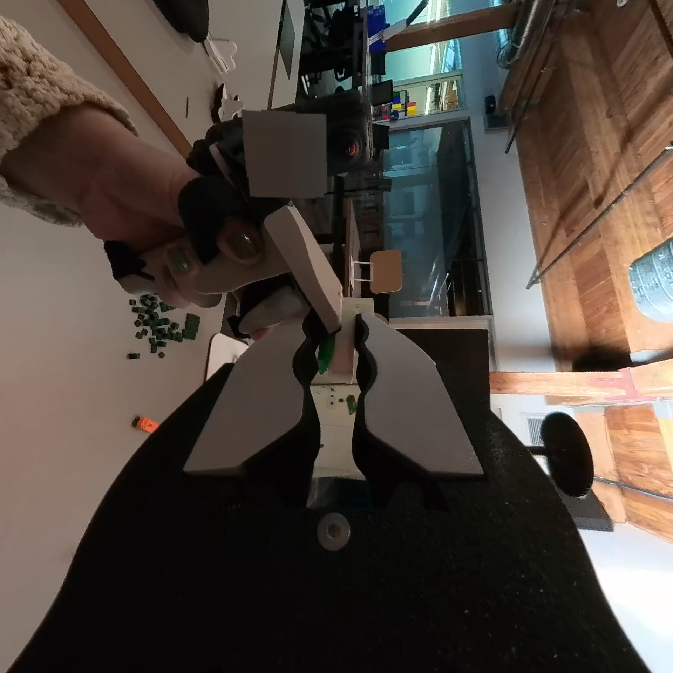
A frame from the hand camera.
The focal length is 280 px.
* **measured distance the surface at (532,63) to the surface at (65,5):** 591.0 cm
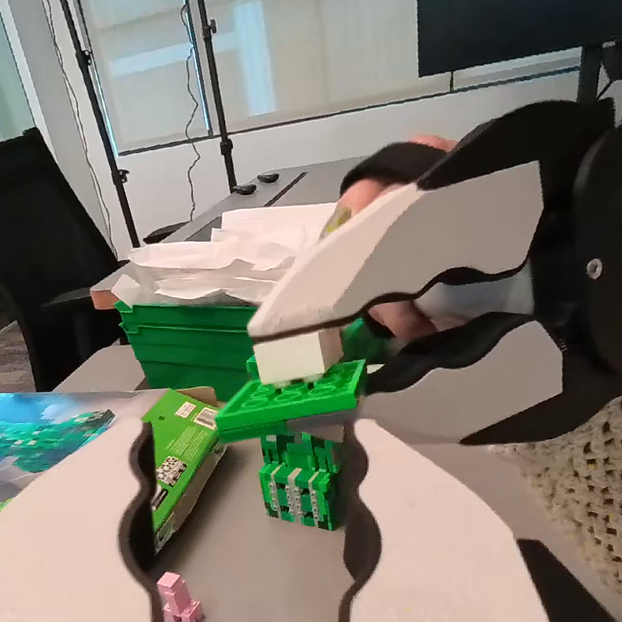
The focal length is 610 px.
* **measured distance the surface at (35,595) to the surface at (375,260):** 11.5 cm
